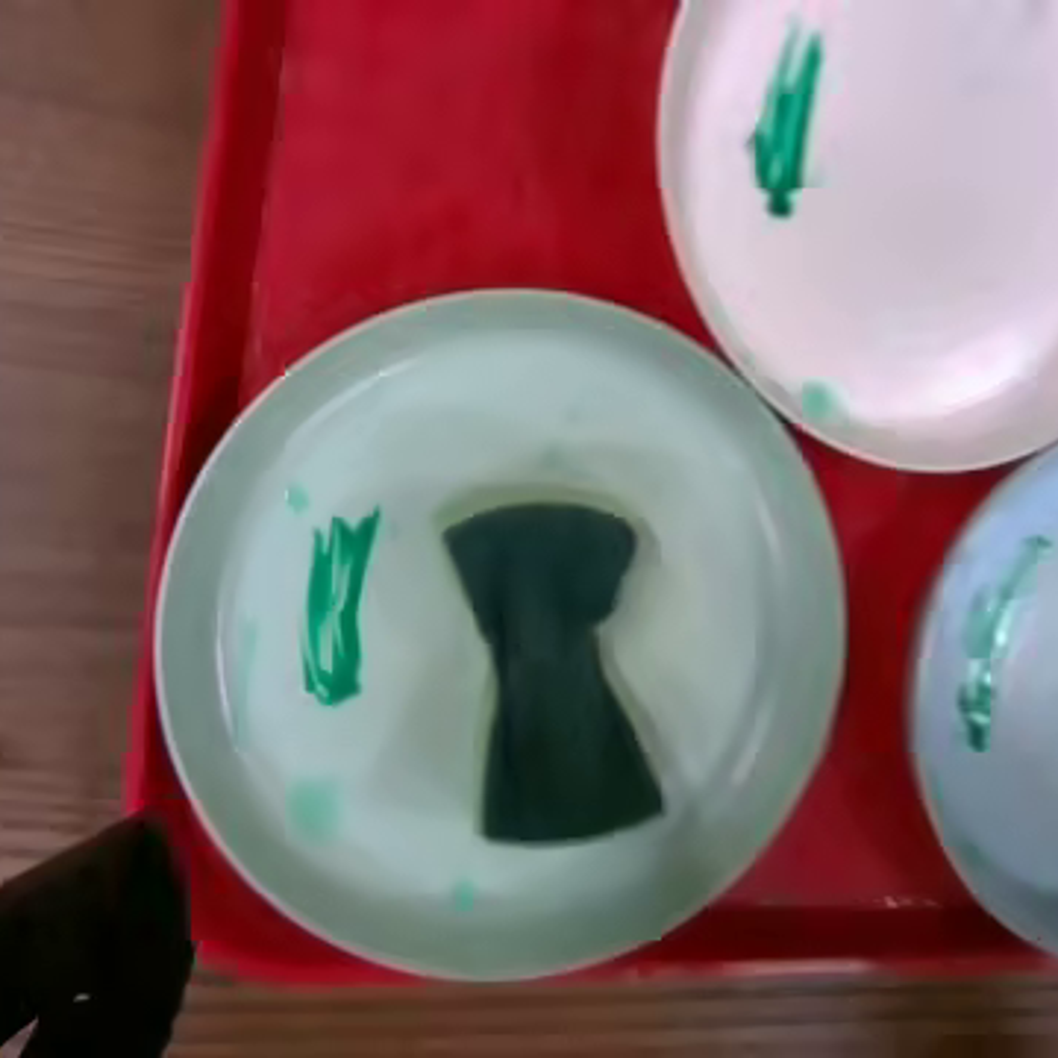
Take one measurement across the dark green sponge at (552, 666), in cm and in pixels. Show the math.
Actual span: about 8.9 cm
Edges: (535, 505), (572, 838)
Span in pixels = sqrt((572 - 535)^2 + (838 - 505)^2) = 335 px
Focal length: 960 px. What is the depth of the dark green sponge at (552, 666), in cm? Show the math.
Depth = focal length * actual span / span in pixels = 960 * 8.9 / 335 = 25.5 cm
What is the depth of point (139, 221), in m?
0.243
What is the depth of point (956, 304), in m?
0.309
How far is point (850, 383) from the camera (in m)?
0.297
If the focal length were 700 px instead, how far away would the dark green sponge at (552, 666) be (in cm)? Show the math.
Depth = focal length * actual span / span in pixels = 700 * 8.9 / 335 = 18.6 cm
